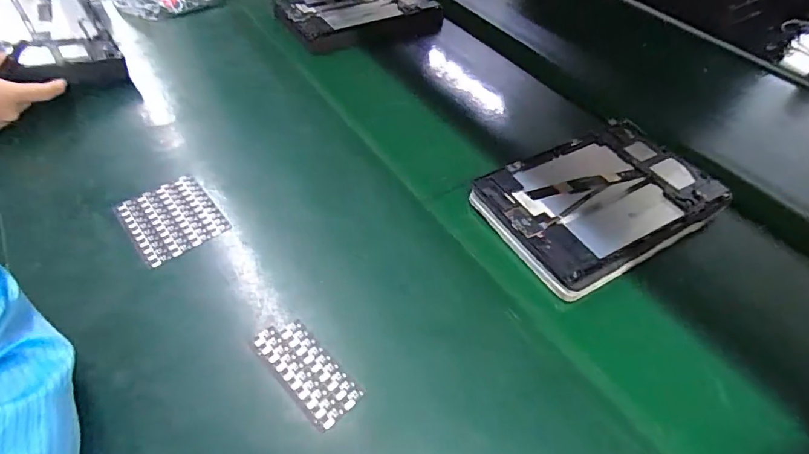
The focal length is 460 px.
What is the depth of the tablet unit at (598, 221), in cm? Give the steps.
Endpoints: (468, 198), (730, 193)
Actual size ≈ 27.6 cm
Size in the image = sqrt((730 - 468)^2 + (198 - 193)^2) = 262 px
Distance = focal length * actual size / size in the image = 460 * 27.6 / 262 = 48.5 cm
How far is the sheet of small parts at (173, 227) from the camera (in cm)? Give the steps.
Endpoints: (130, 239), (210, 197)
Actual size ≈ 9.1 cm
Size in the image = sqrt((210 - 130)^2 + (239 - 197)^2) = 90 px
Distance = focal length * actual size / size in the image = 460 * 9.1 / 90 = 46.5 cm
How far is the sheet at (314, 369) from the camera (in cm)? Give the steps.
Endpoints: (264, 328), (343, 416)
Actual size ≈ 9.4 cm
Size in the image = sqrt((343 - 264)^2 + (416 - 328)^2) = 118 px
Distance = focal length * actual size / size in the image = 460 * 9.4 / 118 = 36.6 cm
